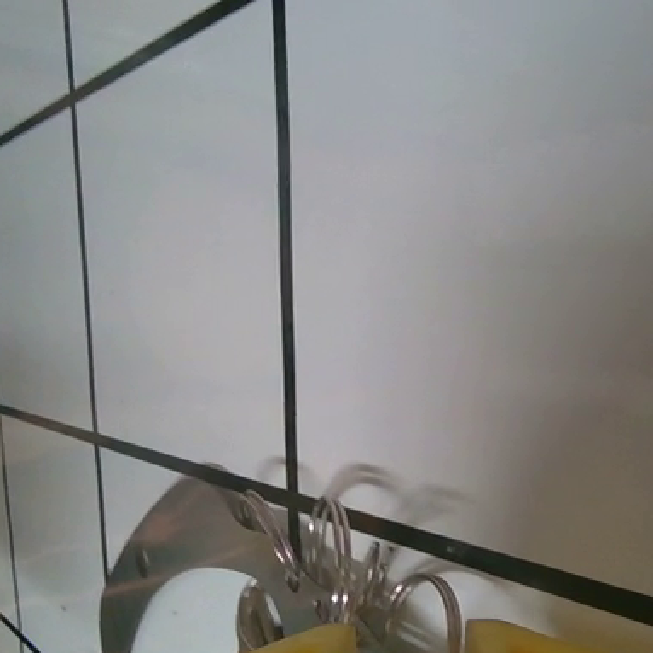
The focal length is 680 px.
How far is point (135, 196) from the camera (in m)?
0.172
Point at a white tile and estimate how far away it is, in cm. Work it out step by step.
Position in the image: (183, 248)
Edge pixels: (174, 49), (187, 456)
Size in the image = √((187 − 174)² + (456 − 49)²) = 407 px
True size ≈ 9.5 cm
Depth = focal length × true size ÷ size in the image = 680 × 9.5 ÷ 407 = 15.9 cm
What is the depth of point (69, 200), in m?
0.201
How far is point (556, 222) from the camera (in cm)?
9.0
